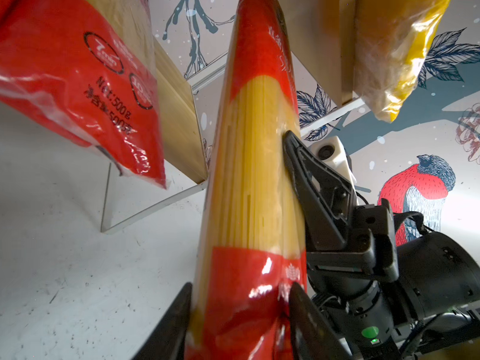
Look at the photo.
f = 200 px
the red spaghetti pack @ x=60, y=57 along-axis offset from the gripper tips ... 0.033 meters
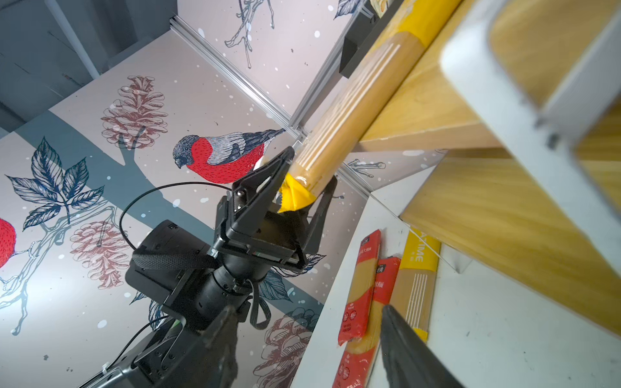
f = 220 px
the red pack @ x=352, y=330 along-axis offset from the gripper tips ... 0.224 meters
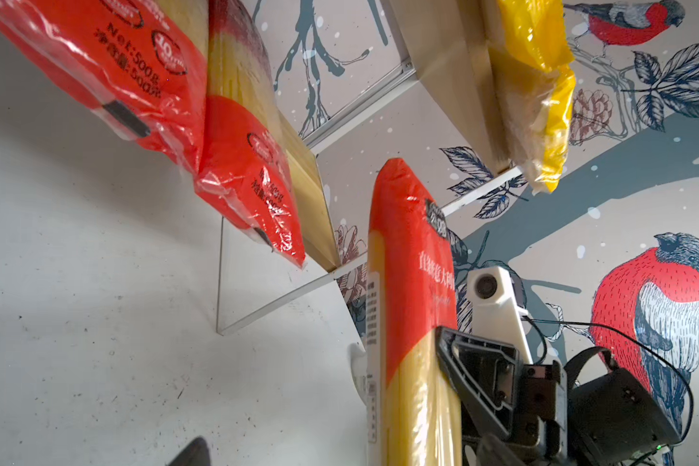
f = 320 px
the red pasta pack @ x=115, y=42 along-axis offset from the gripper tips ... 0.094 meters
